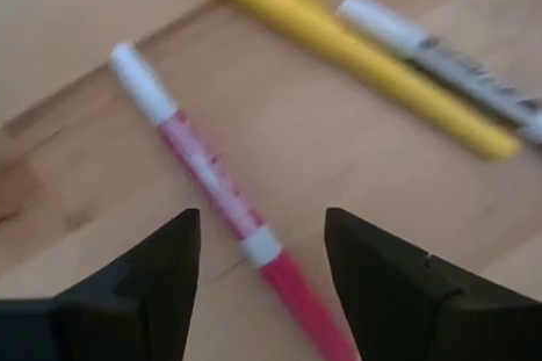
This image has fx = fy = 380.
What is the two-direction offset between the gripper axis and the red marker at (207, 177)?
19 mm left; 4 mm up
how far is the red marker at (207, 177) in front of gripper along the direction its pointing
29 mm
